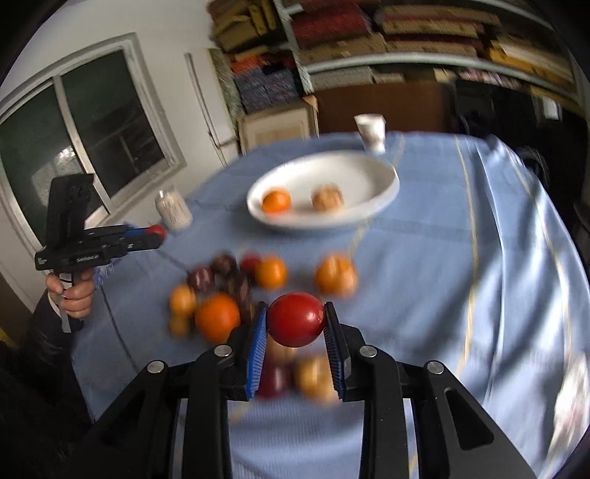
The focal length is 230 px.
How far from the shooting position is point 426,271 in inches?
8.80

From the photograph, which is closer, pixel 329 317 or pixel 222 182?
pixel 329 317

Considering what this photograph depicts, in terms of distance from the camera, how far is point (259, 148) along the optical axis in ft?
2.560

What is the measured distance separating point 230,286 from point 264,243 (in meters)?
0.100

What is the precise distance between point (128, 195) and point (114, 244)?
1315 millimetres

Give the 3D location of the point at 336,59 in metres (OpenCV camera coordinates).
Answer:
(0.236, -1.144, 0.977)

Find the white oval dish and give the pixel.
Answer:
[372, 192]

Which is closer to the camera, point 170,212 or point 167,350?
point 167,350

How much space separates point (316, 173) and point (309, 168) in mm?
21

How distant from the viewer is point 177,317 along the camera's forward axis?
0.239 metres

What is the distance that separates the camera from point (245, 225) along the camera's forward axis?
1.295 ft

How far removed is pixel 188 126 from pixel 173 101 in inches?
9.27

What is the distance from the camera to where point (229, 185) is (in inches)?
22.56

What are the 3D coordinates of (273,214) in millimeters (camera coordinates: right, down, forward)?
(-37, -58, 354)

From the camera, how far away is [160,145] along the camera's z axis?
4.007ft

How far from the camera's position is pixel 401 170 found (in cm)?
40.7

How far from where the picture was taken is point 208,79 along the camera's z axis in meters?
1.234

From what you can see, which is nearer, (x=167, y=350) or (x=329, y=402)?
(x=329, y=402)
